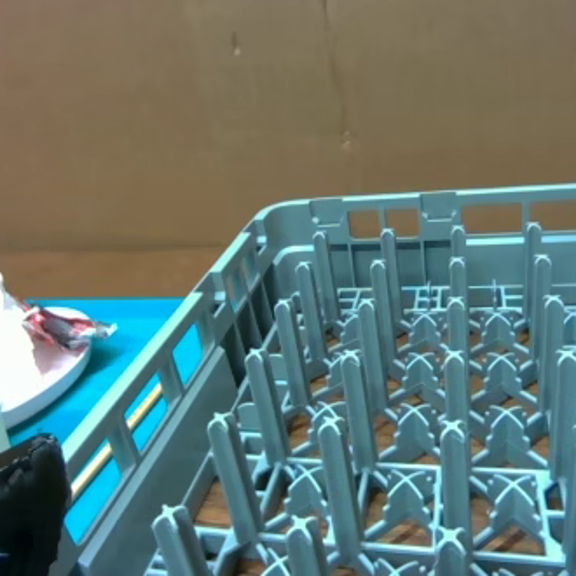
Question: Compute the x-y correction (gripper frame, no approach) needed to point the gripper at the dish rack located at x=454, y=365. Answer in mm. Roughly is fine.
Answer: right: 57 mm, down: 91 mm

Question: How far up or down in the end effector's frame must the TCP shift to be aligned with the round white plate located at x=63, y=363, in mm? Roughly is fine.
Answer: down: 192 mm

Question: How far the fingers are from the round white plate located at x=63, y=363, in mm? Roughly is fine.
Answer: 420 mm

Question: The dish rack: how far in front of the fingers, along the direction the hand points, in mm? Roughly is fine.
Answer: 160 mm

